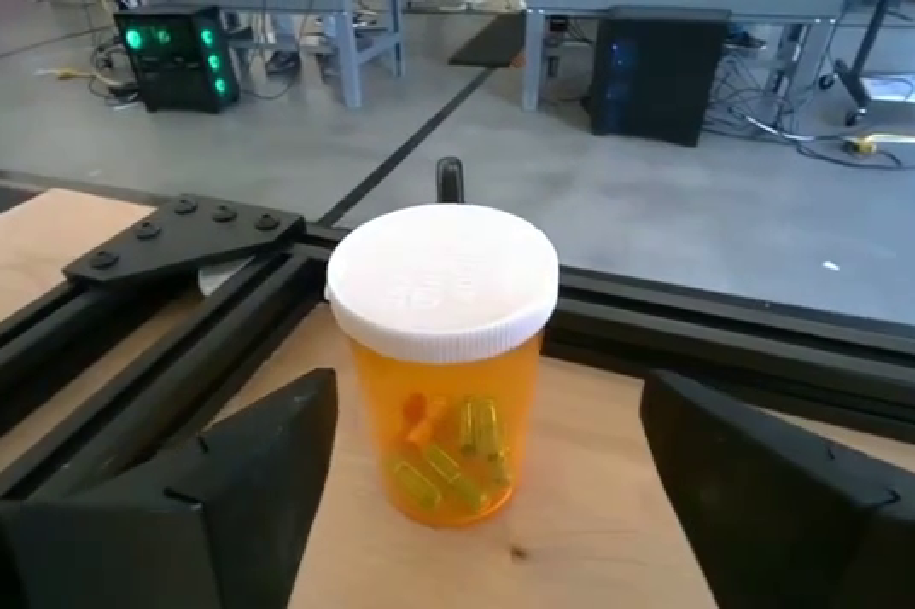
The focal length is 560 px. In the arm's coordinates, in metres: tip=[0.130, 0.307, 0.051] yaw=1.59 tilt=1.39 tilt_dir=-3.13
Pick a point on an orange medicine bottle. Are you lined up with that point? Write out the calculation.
Orange medicine bottle: pixel (442, 388)
Where the gripper would land if lowered straight down: (486, 402)
Gap right in the image ≈ -0.008 m
Gap up in the image ≈ -0.006 m (measured in the arm's xy plane; from this camera angle, the point appears above the landing spot)
Image right, in the arm's axes = (cos(yaw), sin(yaw)) = (cos(1.59), sin(1.59)) = (-0.019, 1.000)
Image up, in the arm's axes = (-sin(yaw), cos(yaw)) = (-1.000, -0.019)
Move = gap right × image right + gap up × image up = -0.008 × (-0.019, 1.000) + (-0.006) × (-1.000, -0.019) = (0.006, -0.008) m
New position = tip + move = (0.130, 0.307) + (0.006, -0.008) = (0.136, 0.299) m
Length of the move = √(0.006² + (-0.008)²) = 0.010 m
Lined up (within 0.02 m)? 0.010 < 0.02, so yes
